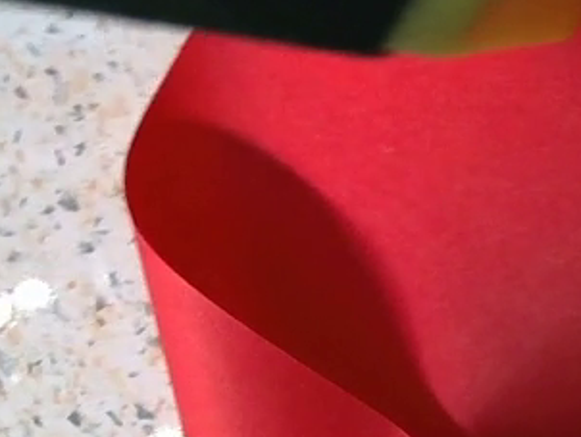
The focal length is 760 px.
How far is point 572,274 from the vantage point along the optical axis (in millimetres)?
86

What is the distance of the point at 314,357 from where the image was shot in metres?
0.107

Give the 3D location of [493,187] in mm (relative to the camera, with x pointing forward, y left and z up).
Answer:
(90, -25, 4)

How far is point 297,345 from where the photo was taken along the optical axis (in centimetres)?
10.8

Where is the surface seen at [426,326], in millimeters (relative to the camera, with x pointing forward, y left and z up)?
(98, -18, -14)

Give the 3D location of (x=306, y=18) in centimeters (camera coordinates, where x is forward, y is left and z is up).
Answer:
(4.6, -0.1, 1.2)

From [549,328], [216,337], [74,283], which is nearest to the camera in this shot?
[549,328]

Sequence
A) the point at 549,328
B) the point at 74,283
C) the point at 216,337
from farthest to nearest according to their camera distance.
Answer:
the point at 74,283
the point at 216,337
the point at 549,328

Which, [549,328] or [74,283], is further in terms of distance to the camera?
[74,283]

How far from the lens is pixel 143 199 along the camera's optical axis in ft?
0.395

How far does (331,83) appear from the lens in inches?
3.95

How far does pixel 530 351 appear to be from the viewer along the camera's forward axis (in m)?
0.090

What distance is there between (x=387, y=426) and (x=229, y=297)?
0.097 ft

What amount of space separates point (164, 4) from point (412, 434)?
7.4 centimetres

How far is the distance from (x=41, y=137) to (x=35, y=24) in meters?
0.019

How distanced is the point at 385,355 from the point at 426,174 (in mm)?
26

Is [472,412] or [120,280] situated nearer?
[472,412]

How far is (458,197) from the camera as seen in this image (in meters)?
0.093

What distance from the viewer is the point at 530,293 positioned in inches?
3.50

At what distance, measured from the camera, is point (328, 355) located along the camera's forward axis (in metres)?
0.106

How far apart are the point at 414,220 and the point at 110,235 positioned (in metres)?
0.057

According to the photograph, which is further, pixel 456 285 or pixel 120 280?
pixel 120 280
